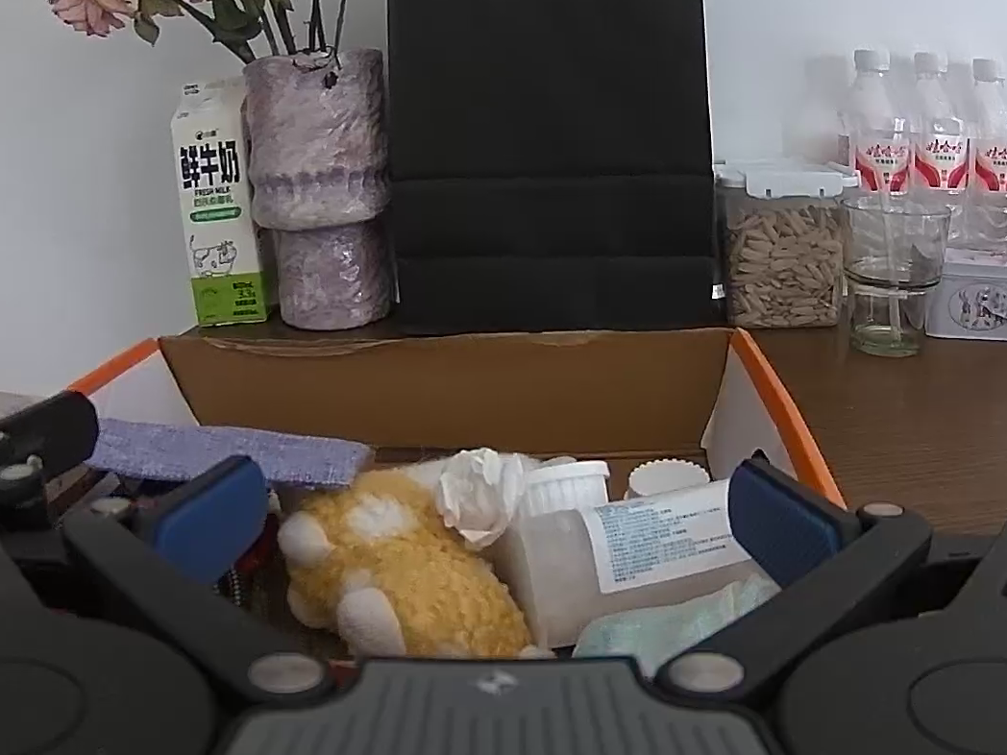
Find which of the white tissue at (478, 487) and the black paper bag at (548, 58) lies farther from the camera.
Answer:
The black paper bag.
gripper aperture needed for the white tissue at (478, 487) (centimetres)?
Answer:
2.7 centimeters.
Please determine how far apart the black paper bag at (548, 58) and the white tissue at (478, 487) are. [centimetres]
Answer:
38.9 centimeters.
